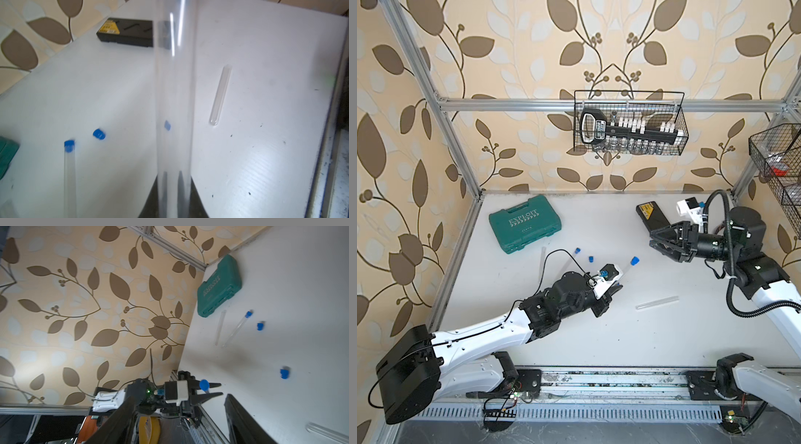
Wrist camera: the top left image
- More than 10 centimetres between the camera and the spot at pixel (x=230, y=82)?
(1) Yes (2) No
- 1
- How far does the spot at pixel (x=286, y=89) lie from the point of view of this shot?
(1) 26 centimetres (2) 49 centimetres (3) 14 centimetres
- 1
- For this image, is the spot at pixel (x=105, y=19) less than 100 centimetres away from the camera?
(1) Yes (2) No
- 1
